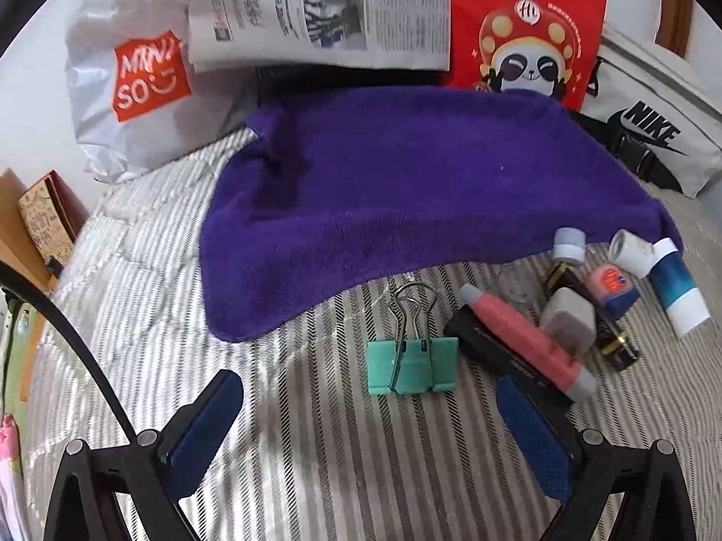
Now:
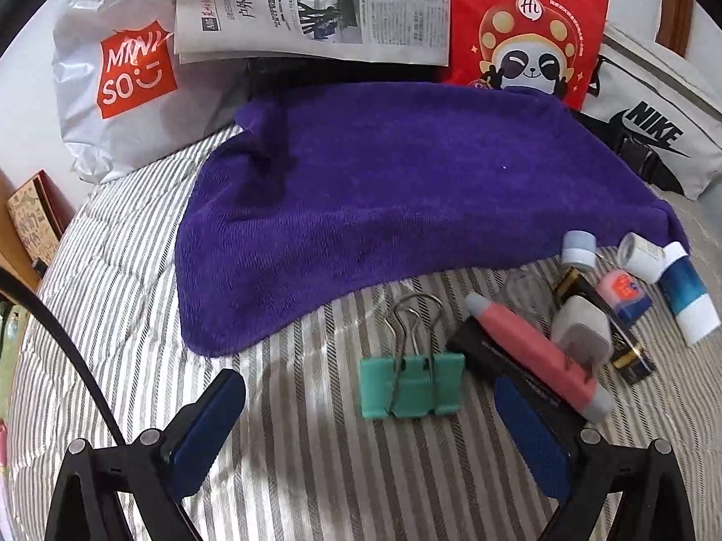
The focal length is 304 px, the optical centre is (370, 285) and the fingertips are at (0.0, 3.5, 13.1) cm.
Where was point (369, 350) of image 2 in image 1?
[374, 334]
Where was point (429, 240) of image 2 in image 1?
[429, 238]
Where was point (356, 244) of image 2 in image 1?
[362, 241]
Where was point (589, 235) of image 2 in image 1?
[579, 232]
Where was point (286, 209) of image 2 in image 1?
[299, 209]
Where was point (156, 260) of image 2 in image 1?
[176, 256]
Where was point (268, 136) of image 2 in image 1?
[277, 142]
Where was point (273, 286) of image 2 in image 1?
[288, 278]
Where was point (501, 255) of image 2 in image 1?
[498, 253]
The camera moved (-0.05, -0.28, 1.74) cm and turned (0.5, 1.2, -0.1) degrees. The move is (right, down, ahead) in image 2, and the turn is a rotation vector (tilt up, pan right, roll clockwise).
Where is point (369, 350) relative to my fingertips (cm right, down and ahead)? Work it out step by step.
In image 1: (374, 334)
Lens distortion: too large to triangulate
Estimated depth ≈ 13.6 cm
Right of the camera = (x - centre x) * depth / focal length = (369 - 370) * 13.6 / 304 = 0.0 cm
Down from the camera = (y - centre y) * depth / focal length = (350 - 285) * 13.6 / 304 = 2.9 cm
From the fingertips = (right, down, depth) - fingertips = (0.0, 2.9, 13.6) - (0.0, 3.5, 13.1) = (0.0, -0.6, 0.5) cm
Between the fingers? maybe
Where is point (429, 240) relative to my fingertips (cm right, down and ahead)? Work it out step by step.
In image 1: (429, 238)
Lens distortion: small
Without the rotation = (429, 238) rotated by (-0.5, -1.2, 0.1) degrees = (422, 241)
Disparity in x = 422 - 429 = -7 px, too small to triangulate
Estimated depth ≈ 14.5 cm
Right of the camera = (x - centre x) * depth / focal length = (429 - 370) * 14.5 / 304 = 2.8 cm
Down from the camera = (y - centre y) * depth / focal length = (240 - 285) * 14.5 / 304 = -2.1 cm
From the fingertips = (right, down, depth) - fingertips = (2.8, -2.1, 14.5) - (0.0, 3.5, 13.1) = (2.8, -5.6, 1.4) cm
Between the fingers? no
